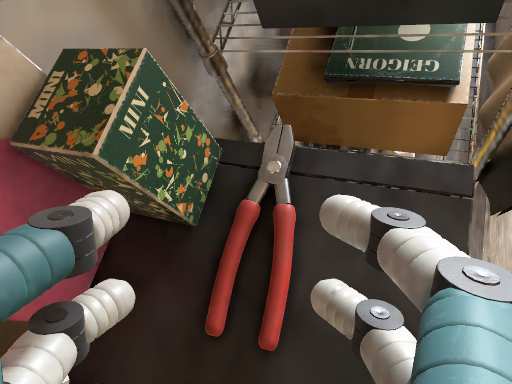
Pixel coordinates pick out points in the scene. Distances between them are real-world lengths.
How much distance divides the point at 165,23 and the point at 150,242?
0.351 meters

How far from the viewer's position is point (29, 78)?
22.4 cm

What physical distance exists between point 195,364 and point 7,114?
8.18 inches

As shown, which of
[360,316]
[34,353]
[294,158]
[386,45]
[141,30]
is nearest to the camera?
[34,353]

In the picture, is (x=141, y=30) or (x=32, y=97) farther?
(x=141, y=30)

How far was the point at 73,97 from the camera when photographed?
20.6 centimetres

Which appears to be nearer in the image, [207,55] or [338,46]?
[207,55]

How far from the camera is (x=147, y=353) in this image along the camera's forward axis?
0.261m

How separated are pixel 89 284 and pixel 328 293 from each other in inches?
9.46

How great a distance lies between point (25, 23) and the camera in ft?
1.053

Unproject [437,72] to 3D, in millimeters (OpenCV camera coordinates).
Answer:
(285, -188, 541)

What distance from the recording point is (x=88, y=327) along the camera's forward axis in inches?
4.57

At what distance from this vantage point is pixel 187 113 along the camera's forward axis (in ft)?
0.834

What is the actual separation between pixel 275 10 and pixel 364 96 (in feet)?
0.711

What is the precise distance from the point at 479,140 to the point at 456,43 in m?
1.266

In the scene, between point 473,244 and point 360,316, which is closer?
point 360,316

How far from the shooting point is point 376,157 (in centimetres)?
26.9

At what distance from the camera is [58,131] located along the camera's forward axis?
19.8 cm

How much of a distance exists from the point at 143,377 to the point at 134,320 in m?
0.042

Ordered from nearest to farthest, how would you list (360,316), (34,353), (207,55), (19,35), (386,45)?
(34,353)
(360,316)
(19,35)
(207,55)
(386,45)

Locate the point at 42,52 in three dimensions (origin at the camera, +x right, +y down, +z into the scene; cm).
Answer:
(-21.0, -13.8, 34.0)

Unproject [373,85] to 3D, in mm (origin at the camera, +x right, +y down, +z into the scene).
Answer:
(205, -185, 600)

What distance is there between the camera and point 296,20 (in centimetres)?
48.6
